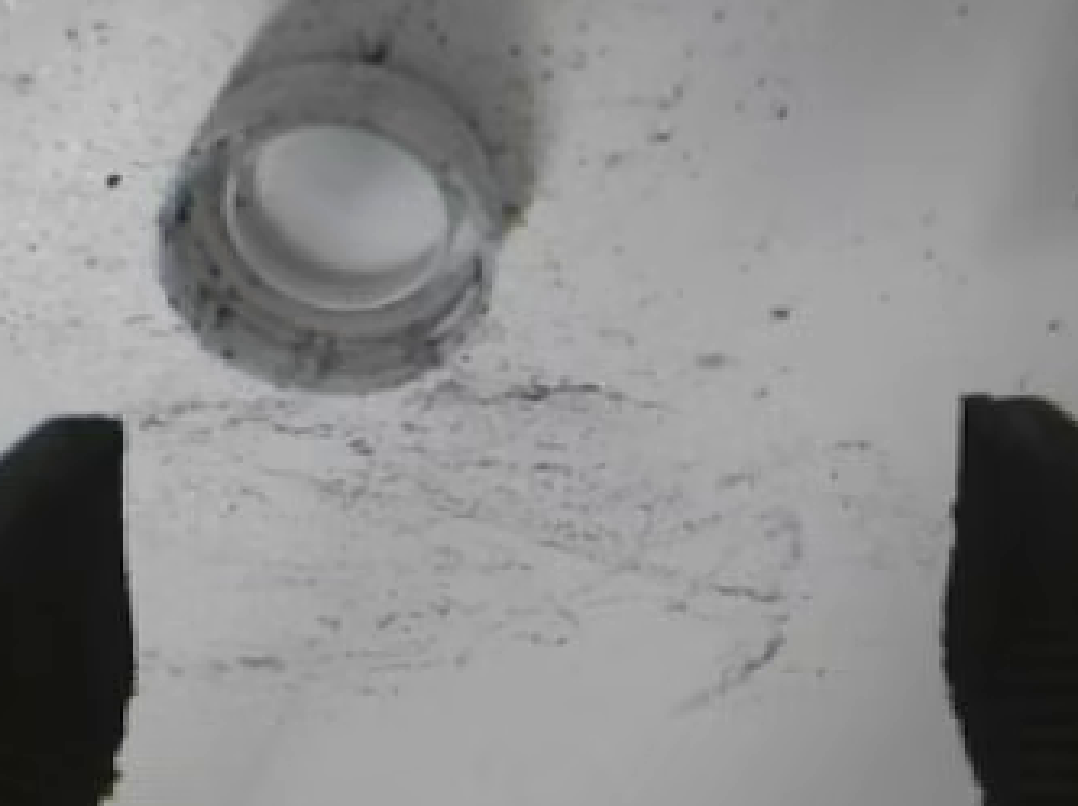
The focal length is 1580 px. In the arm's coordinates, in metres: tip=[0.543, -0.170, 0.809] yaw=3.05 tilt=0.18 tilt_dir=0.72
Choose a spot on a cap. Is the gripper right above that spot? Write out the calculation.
Cap: pixel (335, 228)
Spot straight below the gripper: (582, 285)
Gap right in the image ≈ -0.023 m
Gap up in the image ≈ 0.005 m
Image right, in the arm's axes = (cos(yaw), sin(yaw)) = (cos(3.05), sin(3.05)) = (-0.996, 0.091)
Image up, in the arm's axes = (-sin(yaw), cos(yaw)) = (-0.091, -0.996)
Move = gap right × image right + gap up × image up = -0.023 × (-0.996, 0.091) + 0.005 × (-0.091, -0.996) = (0.022, -0.007) m
New position = tip + move = (0.543, -0.170) + (0.022, -0.007) = (0.565, -0.177) m
Distance to move = √(0.022² + (-0.007)²) = 0.023 m
Lined up (within 0.02 m)? 0.023 ≥ 0.02, so no
